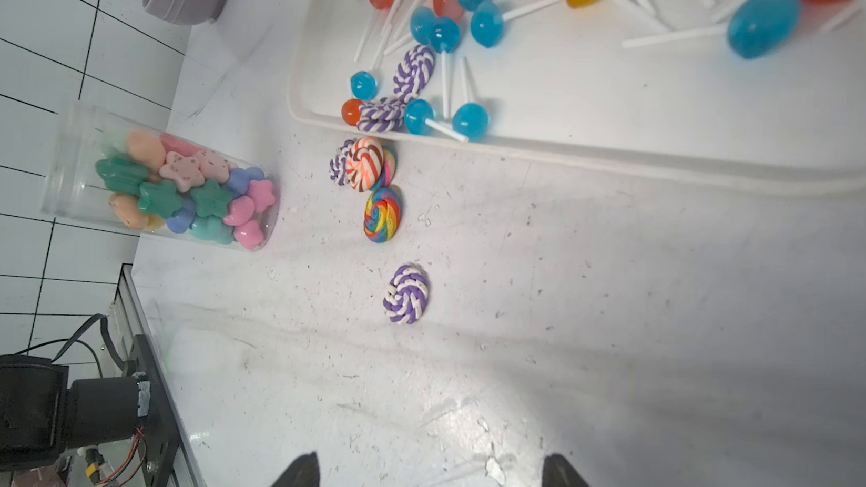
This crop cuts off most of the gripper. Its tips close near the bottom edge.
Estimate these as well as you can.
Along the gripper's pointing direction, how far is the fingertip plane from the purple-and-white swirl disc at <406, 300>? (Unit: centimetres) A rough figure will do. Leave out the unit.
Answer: 8
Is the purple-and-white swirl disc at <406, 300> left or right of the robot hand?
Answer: left
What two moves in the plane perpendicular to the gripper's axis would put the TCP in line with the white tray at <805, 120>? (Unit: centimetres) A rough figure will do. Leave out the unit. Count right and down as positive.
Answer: [9, -8]
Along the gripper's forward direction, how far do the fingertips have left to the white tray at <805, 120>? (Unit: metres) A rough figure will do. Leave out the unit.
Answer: 0.03
